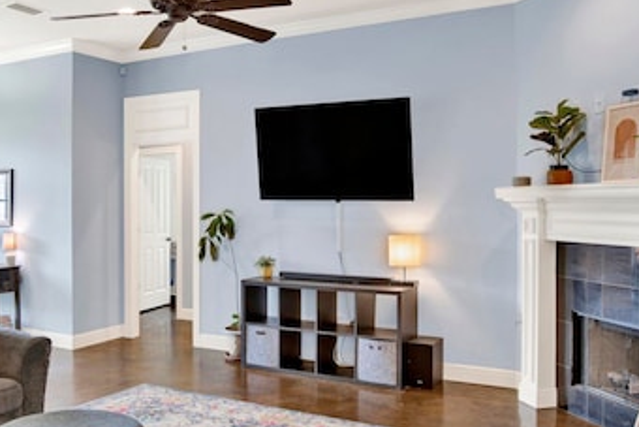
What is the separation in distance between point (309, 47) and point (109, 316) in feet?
11.0

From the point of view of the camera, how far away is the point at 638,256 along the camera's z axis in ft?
13.1

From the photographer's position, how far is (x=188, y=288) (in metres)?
8.26

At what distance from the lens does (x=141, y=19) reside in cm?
542

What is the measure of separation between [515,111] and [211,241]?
293 centimetres

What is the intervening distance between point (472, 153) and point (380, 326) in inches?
61.0

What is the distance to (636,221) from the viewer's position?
12.5 feet

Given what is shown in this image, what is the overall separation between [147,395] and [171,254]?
4.31 meters

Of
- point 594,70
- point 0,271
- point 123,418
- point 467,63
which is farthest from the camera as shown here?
point 0,271

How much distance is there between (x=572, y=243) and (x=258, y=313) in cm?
260

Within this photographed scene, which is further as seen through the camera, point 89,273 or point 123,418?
point 89,273

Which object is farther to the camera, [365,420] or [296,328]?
[296,328]

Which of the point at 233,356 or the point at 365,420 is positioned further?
the point at 233,356

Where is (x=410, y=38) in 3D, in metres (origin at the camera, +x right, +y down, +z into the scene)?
(0.72, -1.40, 5.26)

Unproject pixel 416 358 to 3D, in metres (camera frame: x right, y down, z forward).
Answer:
(0.71, 1.08, 4.99)

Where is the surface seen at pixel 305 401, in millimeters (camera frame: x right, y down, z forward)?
(-109, 1327, 4655)

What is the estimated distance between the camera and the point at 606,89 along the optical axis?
4115 mm

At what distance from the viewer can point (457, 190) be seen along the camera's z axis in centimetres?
513

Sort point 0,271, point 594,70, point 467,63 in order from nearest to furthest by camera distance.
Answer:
point 594,70 < point 467,63 < point 0,271

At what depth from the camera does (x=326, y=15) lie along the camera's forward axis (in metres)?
5.47

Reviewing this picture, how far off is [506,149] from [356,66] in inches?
55.5

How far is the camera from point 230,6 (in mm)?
3098

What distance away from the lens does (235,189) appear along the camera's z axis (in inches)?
238
